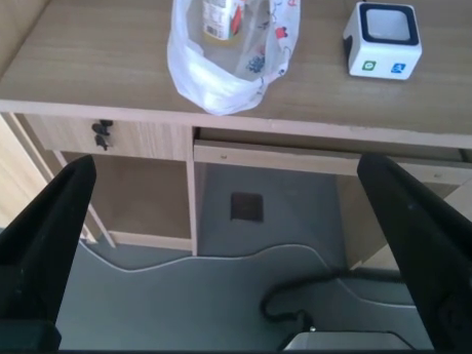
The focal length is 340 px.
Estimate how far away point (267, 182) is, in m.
1.305
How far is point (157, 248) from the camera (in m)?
1.172
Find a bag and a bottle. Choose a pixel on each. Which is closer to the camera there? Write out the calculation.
Bag: pixel (222, 75), depth ≈ 44.6 cm
Bottle: pixel (229, 8), depth ≈ 55.3 cm
Depths: 44.6 < 55.3
Closer to the camera: bag
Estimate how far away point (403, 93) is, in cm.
54.7
